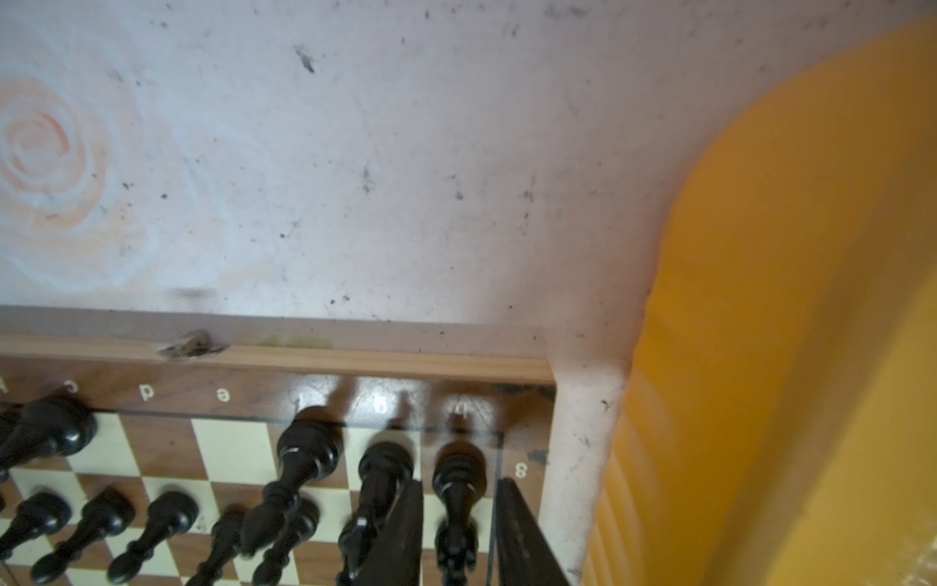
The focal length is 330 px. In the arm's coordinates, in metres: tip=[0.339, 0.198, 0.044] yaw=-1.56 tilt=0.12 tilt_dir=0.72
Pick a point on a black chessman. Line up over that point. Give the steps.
Black chessman: at (173, 509)
Where the gripper would land: (456, 496)
Error right in the image ≈ -0.103 m
Error up in the image ≈ -0.024 m
Image right, in the arm's axes = (cos(yaw), sin(yaw)) = (cos(-1.56), sin(-1.56)) = (0.011, -1.000)
Image up, in the arm's axes = (-sin(yaw), cos(yaw)) = (1.000, 0.011)
Move = error right * image right + error up * image up = -0.103 * (0.011, -1.000) + (-0.024) * (1.000, 0.011) = (-0.025, 0.103) m
New position = tip + move = (0.339, 0.198) + (-0.025, 0.103) = (0.314, 0.301) m
Length of the move = sqrt((-0.025)^2 + 0.103^2) = 0.106 m
Lined up already (within 0.02 m)? 0.106 >= 0.02, so no
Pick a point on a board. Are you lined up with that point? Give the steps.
Board: at (190, 424)
Where the gripper would land: (456, 496)
Error right in the image ≈ -0.090 m
Error up in the image ≈ 0.008 m
Image right, in the arm's axes = (cos(yaw), sin(yaw)) = (cos(-1.56), sin(-1.56)) = (0.011, -1.000)
Image up, in the arm's axes = (-sin(yaw), cos(yaw)) = (1.000, 0.011)
Move = error right * image right + error up * image up = -0.090 * (0.011, -1.000) + 0.008 * (1.000, 0.011) = (0.007, 0.090) m
New position = tip + move = (0.339, 0.198) + (0.007, 0.090) = (0.346, 0.288) m
Length of the move = sqrt(0.007^2 + 0.090^2) = 0.090 m
Lined up (within 0.02 m)? 0.090 >= 0.02, so no
